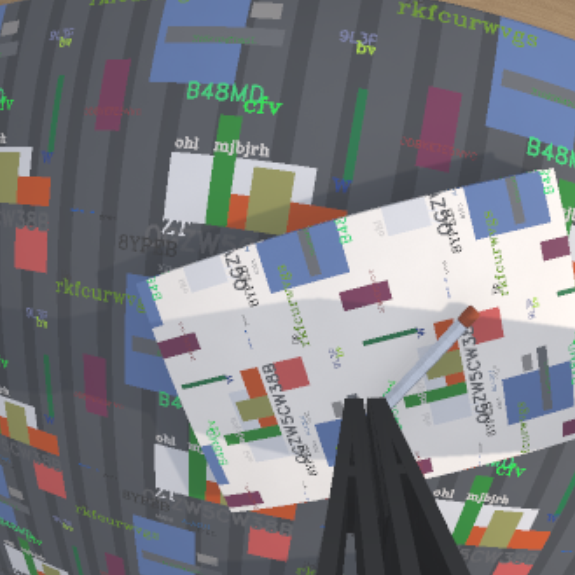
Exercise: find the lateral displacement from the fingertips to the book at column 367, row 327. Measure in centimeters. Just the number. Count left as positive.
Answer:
-1.1
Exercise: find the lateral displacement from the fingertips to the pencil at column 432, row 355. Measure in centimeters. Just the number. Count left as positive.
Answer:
-4.1
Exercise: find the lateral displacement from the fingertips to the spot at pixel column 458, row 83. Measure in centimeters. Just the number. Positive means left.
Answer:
-5.7
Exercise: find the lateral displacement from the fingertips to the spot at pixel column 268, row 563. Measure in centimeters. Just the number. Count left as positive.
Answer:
5.0
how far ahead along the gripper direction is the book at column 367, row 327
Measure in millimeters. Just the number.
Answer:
98
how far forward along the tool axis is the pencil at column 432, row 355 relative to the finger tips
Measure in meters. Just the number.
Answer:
0.086
